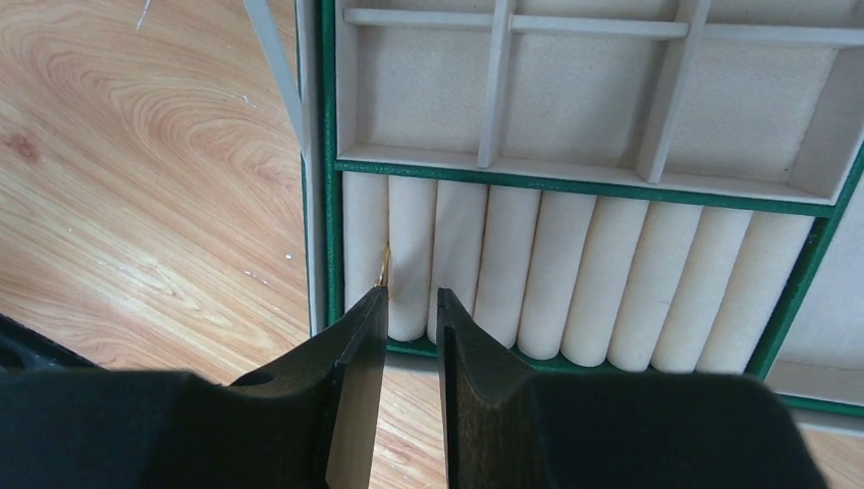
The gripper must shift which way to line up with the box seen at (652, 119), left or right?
Right, judging by the image.

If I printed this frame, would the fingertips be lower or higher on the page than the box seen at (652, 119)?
In the frame, the fingertips appear lower than the box seen at (652, 119).

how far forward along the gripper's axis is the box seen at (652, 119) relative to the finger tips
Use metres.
Around 0.029 m forward.

